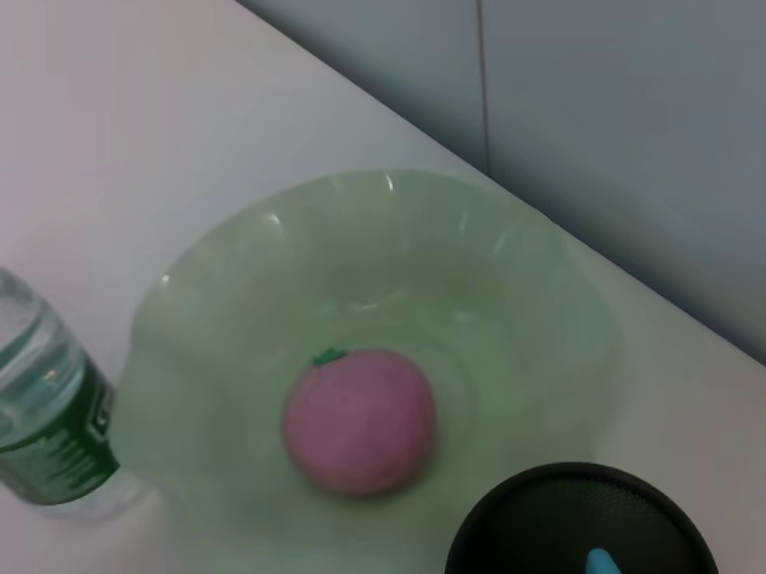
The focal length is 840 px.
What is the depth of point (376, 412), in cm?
34.4
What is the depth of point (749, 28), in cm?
31.4
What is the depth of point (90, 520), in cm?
38.3
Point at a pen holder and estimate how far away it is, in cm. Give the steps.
Pixel: (540, 571)
Edges: (447, 558), (712, 558)
Size in the image = 712 - 447 = 265 px
Physical size ≈ 7.9 cm
Distance = focal length * physical size / size in the image = 840 * 7.9 / 265 = 25.0 cm
